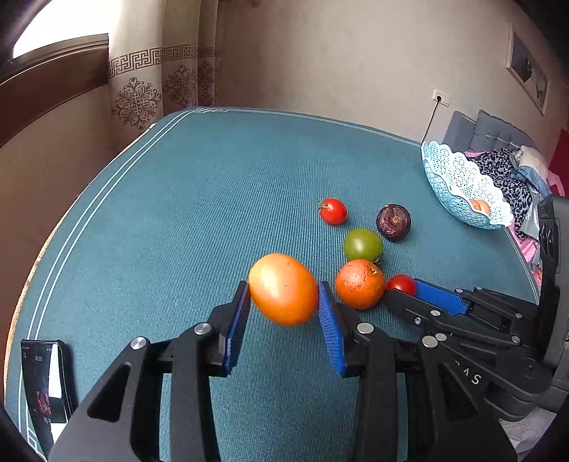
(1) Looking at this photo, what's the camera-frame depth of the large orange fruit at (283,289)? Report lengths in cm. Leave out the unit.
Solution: 11.0
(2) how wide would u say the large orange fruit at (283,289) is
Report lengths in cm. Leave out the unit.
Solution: 4.3
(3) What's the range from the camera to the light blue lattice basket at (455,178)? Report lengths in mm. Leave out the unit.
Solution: 336
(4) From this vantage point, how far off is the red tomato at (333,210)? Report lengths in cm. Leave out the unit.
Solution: 20.8
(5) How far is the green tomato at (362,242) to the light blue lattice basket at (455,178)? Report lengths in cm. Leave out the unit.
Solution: 35.5
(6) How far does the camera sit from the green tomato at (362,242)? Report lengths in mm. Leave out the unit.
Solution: 173
